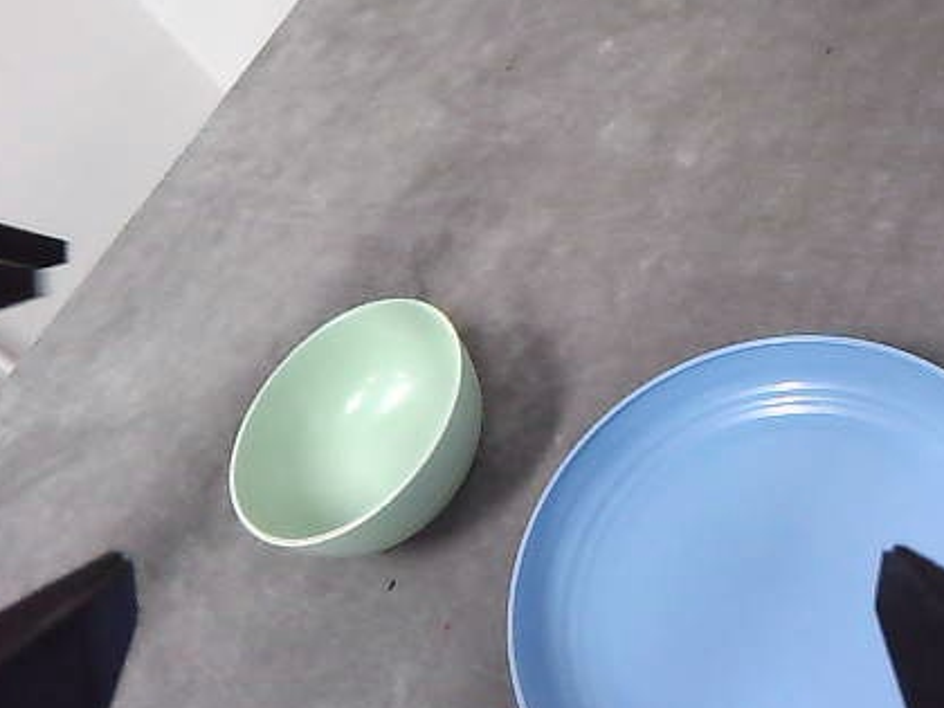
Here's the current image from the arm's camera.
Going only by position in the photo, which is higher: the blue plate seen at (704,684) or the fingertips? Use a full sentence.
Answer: The fingertips are higher in the photo.
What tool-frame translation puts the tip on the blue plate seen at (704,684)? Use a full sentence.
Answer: The three-part move needed to put the fingertips on the blue plate seen at (704,684) is 2.8 inches right, 6.9 inches down and 7.5 inches forward.
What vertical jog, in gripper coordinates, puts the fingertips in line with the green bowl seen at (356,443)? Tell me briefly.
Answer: Move 6.9 inches down.
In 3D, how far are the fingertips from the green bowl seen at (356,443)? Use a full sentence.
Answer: From the fingertips, the distance to the green bowl seen at (356,443) comes to 16.6 inches.
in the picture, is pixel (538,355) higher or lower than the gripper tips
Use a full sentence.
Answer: Pixel (538,355) is higher in the picture.
